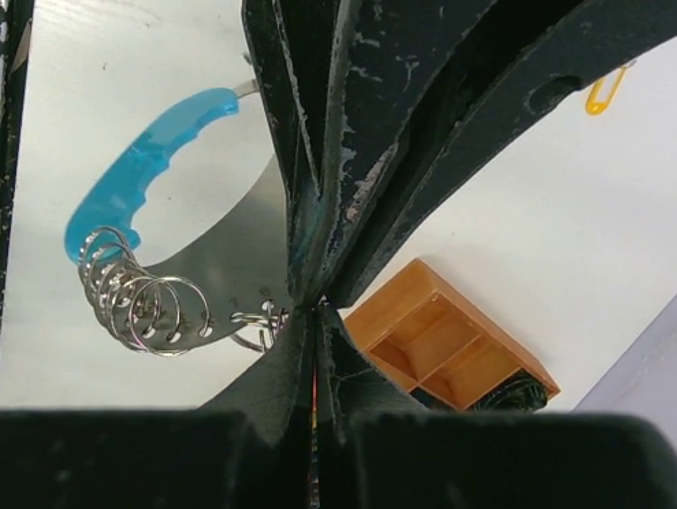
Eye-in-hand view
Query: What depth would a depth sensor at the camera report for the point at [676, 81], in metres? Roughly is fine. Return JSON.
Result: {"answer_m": 0.46}
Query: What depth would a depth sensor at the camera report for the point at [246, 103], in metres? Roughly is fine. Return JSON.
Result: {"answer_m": 0.38}
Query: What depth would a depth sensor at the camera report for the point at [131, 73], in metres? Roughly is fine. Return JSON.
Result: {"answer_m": 0.35}
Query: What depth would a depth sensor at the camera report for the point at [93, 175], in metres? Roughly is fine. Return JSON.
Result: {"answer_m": 0.38}
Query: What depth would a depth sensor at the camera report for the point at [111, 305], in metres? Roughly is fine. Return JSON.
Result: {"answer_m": 0.15}
